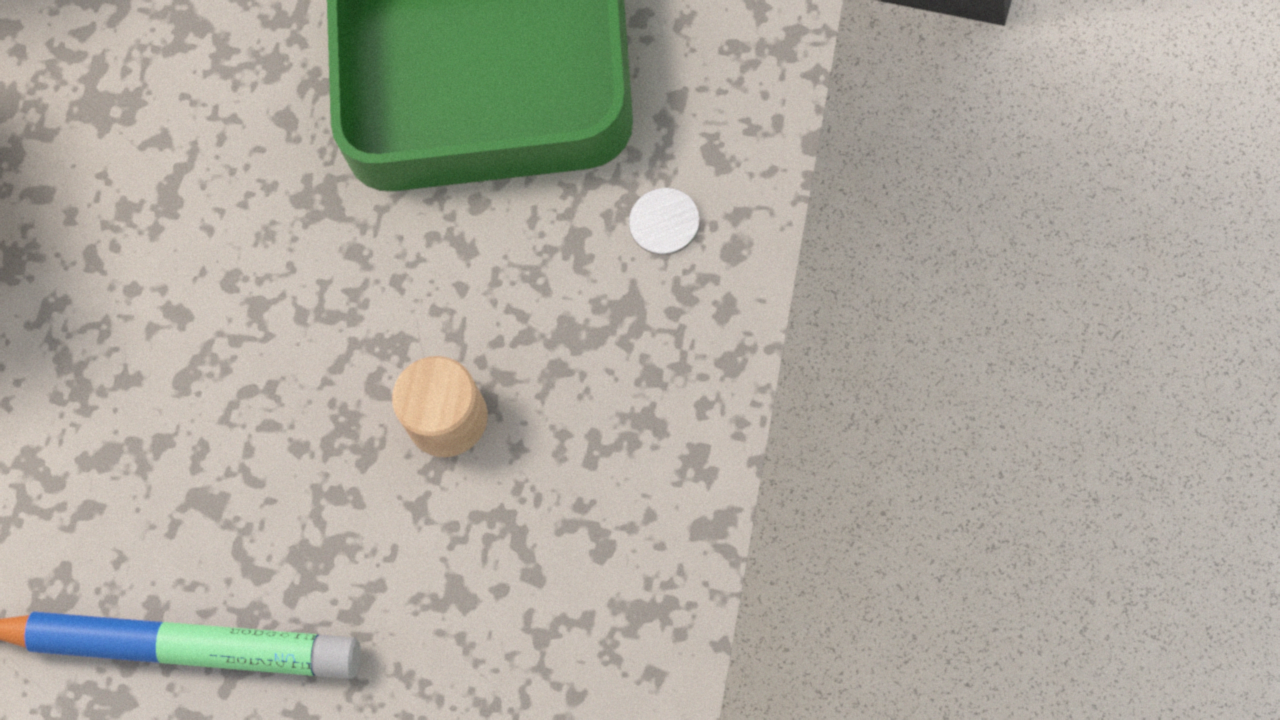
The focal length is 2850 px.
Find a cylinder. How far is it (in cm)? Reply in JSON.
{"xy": [440, 406], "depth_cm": 93.6}
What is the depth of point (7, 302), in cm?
99.7
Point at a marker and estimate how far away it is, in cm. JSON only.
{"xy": [184, 644], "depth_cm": 93.1}
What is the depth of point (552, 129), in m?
0.989
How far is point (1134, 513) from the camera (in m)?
1.702
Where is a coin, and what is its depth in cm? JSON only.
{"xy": [664, 221], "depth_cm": 97.3}
